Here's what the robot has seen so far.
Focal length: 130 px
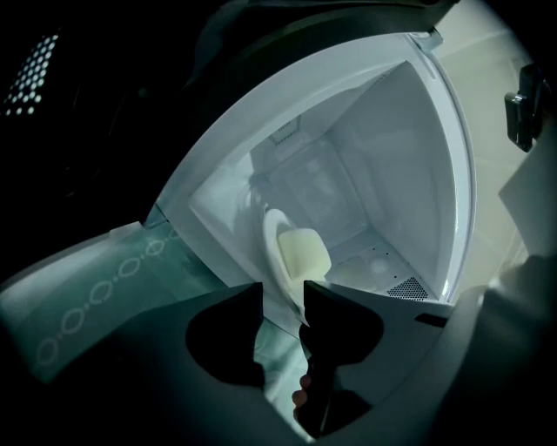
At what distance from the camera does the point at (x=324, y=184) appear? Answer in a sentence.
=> Looking through the camera, the point at (x=324, y=184) is about 319 mm away.
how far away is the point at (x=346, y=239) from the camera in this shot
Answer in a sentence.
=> The point at (x=346, y=239) appears at a camera distance of 354 mm.
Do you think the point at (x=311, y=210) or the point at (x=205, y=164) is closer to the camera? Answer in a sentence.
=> When the point at (x=311, y=210) and the point at (x=205, y=164) are compared by distance to the camera, the closer is the point at (x=205, y=164).
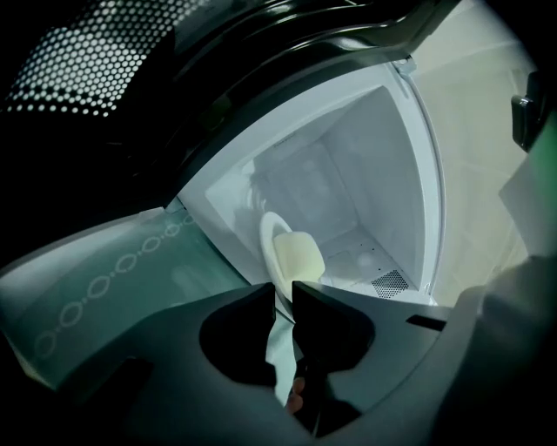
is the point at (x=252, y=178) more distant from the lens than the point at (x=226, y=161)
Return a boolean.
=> true
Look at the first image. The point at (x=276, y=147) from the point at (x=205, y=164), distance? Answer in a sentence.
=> The point at (x=205, y=164) lies at a distance from the point at (x=276, y=147) of about 214 mm.
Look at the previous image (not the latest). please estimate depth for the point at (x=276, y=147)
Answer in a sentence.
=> Along the camera's viewing axis, the point at (x=276, y=147) is 242 mm out.
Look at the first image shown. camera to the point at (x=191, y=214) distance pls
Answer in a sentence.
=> The distance between the lens and the point at (x=191, y=214) is 84 mm.
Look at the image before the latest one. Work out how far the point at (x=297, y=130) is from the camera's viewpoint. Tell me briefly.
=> The depth at the point at (x=297, y=130) is 224 mm.
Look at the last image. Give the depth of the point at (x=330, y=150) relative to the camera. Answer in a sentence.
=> Measured from the camera, the point at (x=330, y=150) is 289 mm away.
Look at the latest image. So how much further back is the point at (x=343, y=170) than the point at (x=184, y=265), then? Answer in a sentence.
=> With the point at (x=184, y=265) set to zero depth, the point at (x=343, y=170) sits at 193 mm.
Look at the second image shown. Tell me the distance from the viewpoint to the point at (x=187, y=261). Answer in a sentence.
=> The image puts the point at (x=187, y=261) at a depth of 109 mm.
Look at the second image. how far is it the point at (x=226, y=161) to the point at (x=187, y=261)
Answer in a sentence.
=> The direct distance between the point at (x=226, y=161) and the point at (x=187, y=261) works out to 99 mm.
